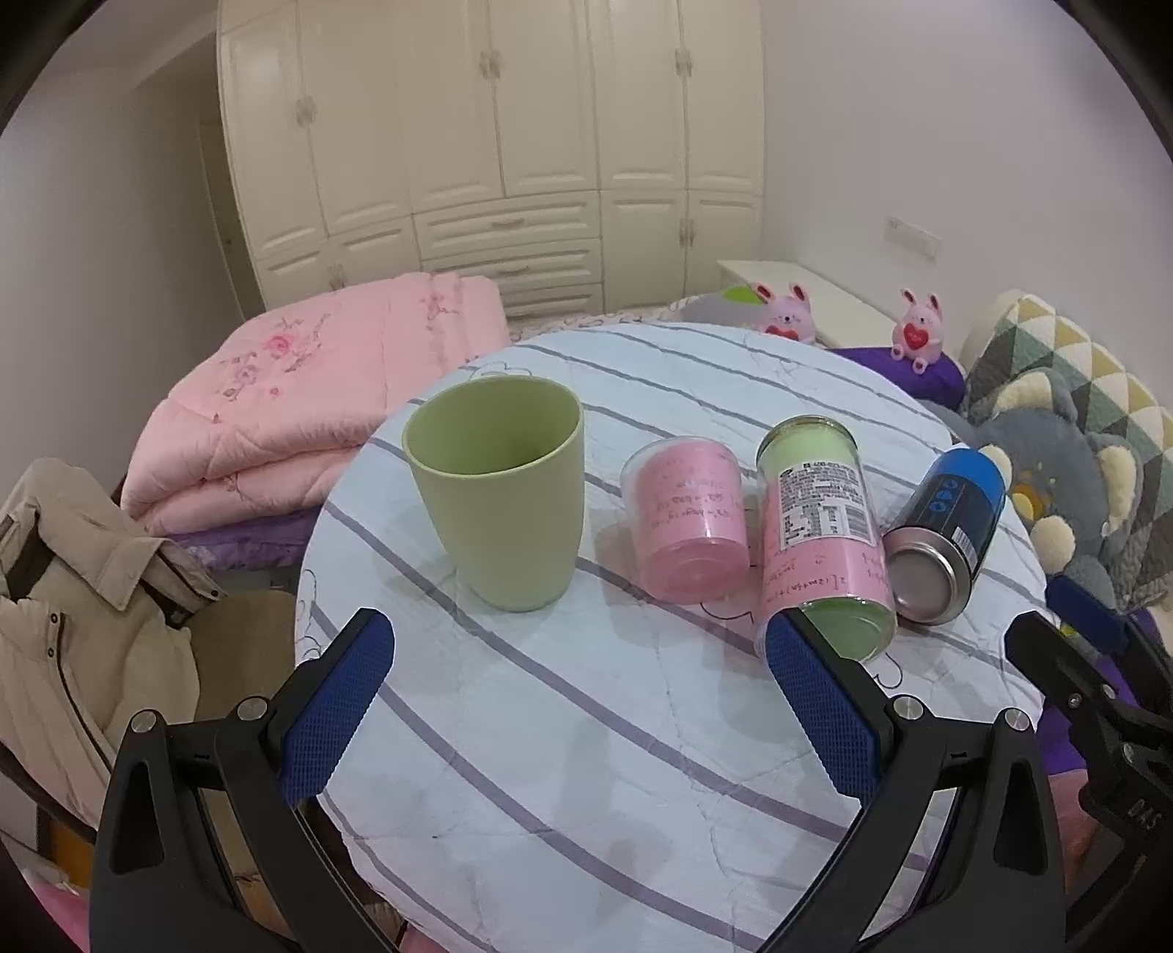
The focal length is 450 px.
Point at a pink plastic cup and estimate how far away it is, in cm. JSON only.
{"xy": [690, 525], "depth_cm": 20.2}
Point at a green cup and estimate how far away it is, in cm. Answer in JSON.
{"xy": [503, 495], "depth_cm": 17.1}
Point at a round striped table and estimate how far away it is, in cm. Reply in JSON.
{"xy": [587, 734], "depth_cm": 17.7}
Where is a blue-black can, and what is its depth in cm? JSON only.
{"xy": [946, 536], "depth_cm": 16.7}
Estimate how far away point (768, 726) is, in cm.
17.1
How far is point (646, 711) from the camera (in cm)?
18.4
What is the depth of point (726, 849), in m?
0.130
